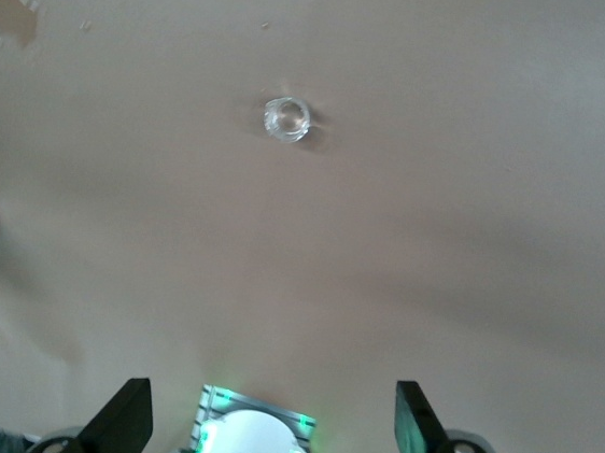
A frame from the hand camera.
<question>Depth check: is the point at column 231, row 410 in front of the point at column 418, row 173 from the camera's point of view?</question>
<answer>No</answer>
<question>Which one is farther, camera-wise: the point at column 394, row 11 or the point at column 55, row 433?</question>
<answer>point at column 55, row 433</answer>
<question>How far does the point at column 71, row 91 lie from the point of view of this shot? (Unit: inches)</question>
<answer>21.5</answer>
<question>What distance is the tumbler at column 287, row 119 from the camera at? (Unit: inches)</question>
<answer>20.4</answer>
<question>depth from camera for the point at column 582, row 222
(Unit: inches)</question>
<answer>20.4</answer>
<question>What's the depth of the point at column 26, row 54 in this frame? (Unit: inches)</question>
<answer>21.2</answer>
